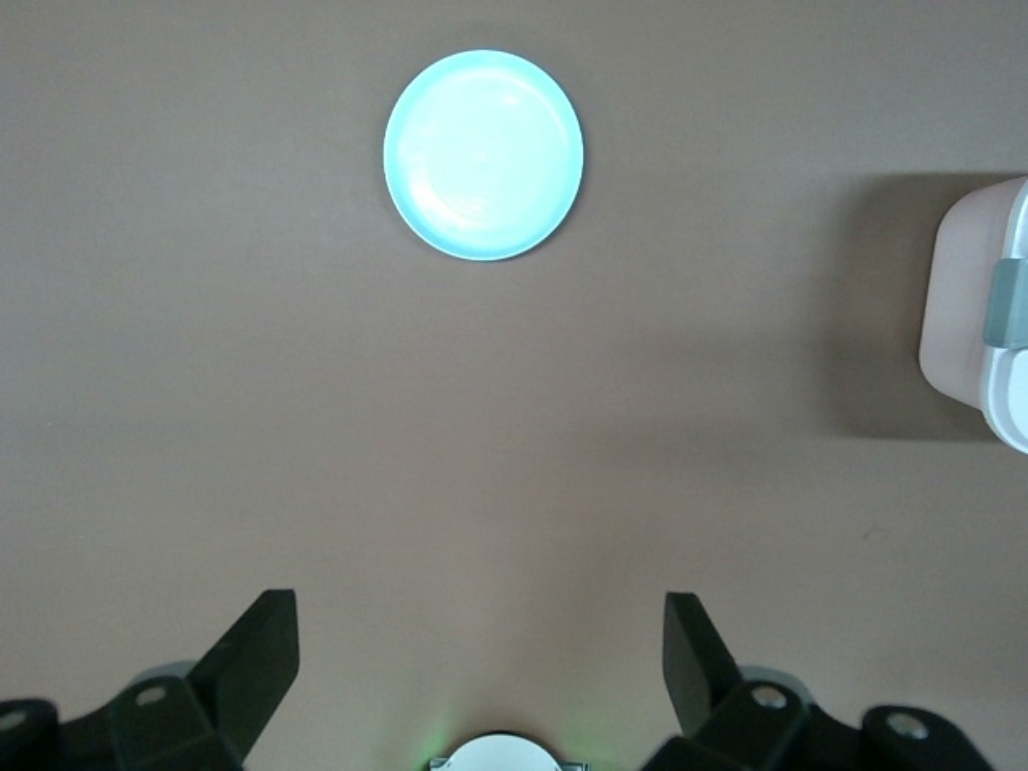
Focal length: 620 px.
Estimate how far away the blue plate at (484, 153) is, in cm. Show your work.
Physical size: about 18.5 cm
Edge pixels: (483, 50), (483, 259)
Apparent size = 259 - 50 = 209 px
Depth = focal length * physical size / apparent size = 620 * 18.5 / 209 = 54.9 cm
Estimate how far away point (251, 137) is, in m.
0.595
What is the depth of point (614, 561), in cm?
67.1
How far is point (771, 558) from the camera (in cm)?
66.4
